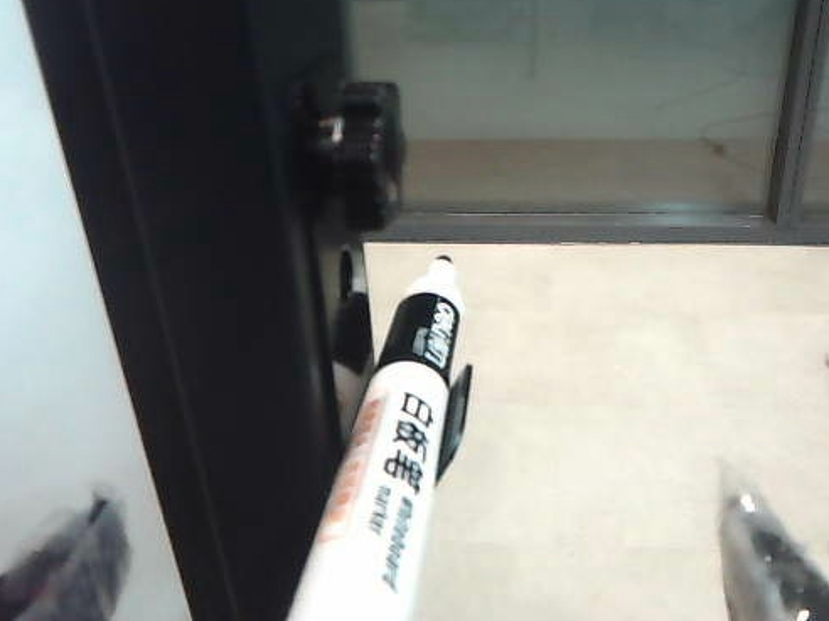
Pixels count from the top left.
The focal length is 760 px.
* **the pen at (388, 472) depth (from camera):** 0.115 m
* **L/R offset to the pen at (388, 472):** 0.007 m left
